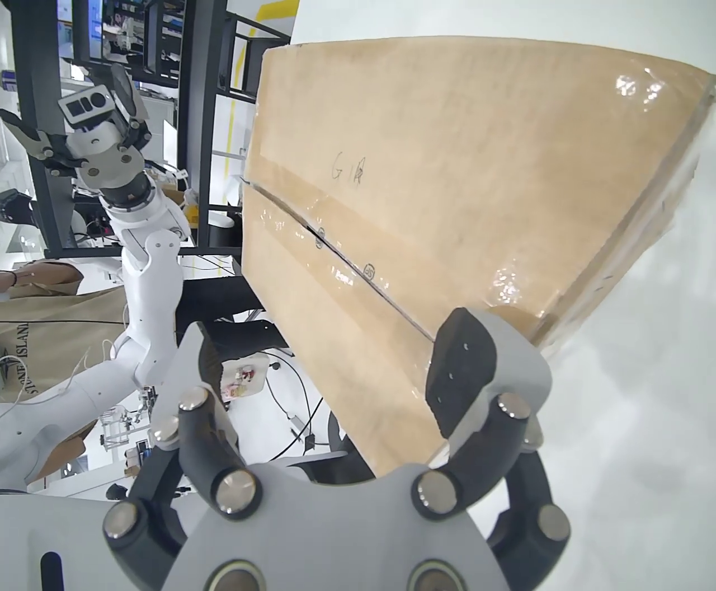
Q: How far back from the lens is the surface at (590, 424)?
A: 21.5 cm
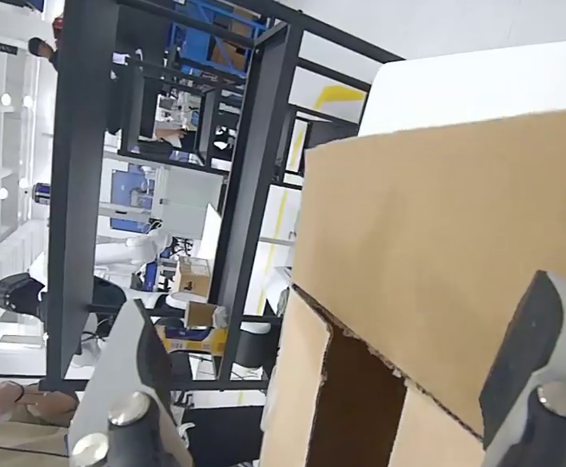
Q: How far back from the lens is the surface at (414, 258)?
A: 16.0 cm
